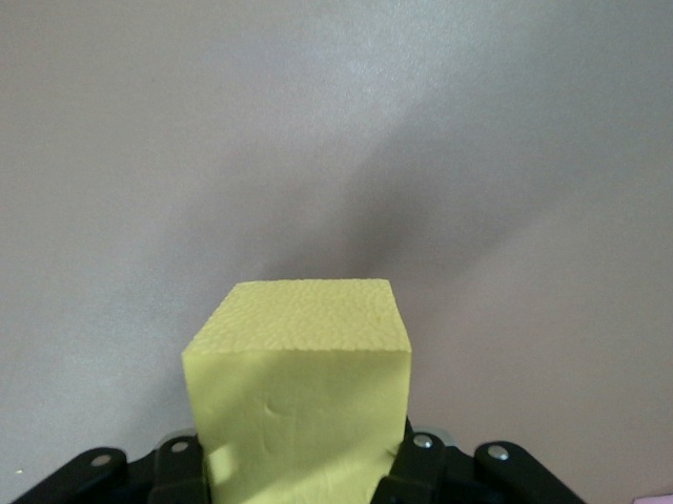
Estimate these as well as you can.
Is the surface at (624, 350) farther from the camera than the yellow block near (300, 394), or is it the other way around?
surface at (624, 350)

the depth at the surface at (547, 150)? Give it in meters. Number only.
0.213

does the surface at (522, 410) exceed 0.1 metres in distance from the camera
Yes

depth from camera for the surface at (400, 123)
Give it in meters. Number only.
0.211

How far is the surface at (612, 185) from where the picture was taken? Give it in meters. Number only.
0.217

